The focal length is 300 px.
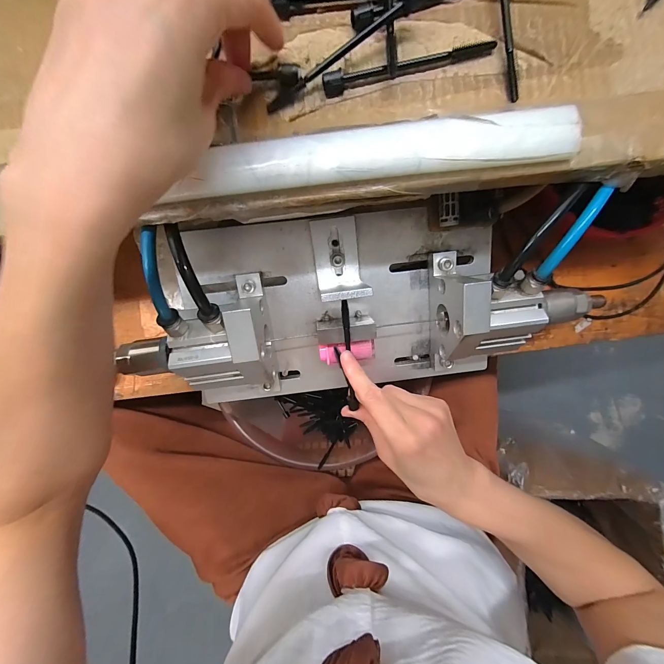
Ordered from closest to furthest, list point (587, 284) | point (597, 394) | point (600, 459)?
1. point (587, 284)
2. point (600, 459)
3. point (597, 394)

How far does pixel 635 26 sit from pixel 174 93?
26.0cm

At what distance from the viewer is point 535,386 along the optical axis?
3.702ft

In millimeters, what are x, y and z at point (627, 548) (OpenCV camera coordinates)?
(616, 453, 635)

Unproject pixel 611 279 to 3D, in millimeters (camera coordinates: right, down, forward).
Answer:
(294, -55, 320)

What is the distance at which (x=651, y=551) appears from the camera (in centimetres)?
57.8

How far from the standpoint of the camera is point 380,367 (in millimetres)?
293

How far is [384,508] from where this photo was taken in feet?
1.25

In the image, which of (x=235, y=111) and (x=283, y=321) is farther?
(x=283, y=321)

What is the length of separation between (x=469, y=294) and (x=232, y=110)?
0.19 metres

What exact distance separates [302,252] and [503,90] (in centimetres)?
16.7

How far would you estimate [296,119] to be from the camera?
17.9 centimetres

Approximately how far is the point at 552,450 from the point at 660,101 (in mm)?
703

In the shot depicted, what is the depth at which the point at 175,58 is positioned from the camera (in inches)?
4.32

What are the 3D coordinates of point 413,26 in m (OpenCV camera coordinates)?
(0.048, -0.180, 0.178)

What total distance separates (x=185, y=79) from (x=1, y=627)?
0.27 meters

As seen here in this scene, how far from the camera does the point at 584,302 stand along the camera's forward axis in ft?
0.80

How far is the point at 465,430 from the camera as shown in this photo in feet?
1.46

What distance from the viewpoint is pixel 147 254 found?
18.8 centimetres

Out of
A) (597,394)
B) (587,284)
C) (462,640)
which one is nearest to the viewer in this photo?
(462,640)

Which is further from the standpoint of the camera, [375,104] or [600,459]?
[600,459]

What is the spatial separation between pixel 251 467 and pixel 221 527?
7.7 cm

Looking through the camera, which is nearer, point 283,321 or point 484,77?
point 484,77
